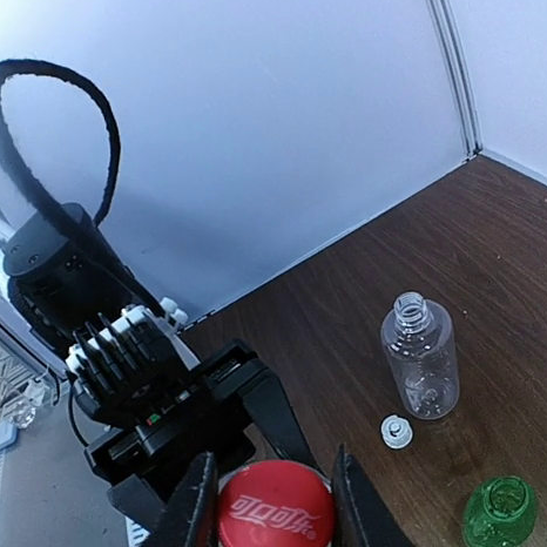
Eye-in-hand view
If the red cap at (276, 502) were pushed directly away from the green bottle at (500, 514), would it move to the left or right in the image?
left

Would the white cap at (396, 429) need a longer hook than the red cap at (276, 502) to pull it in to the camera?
yes

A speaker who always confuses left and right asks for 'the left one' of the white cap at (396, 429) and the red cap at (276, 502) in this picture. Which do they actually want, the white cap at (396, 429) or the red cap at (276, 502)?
the white cap

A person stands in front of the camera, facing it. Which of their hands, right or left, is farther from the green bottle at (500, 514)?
right

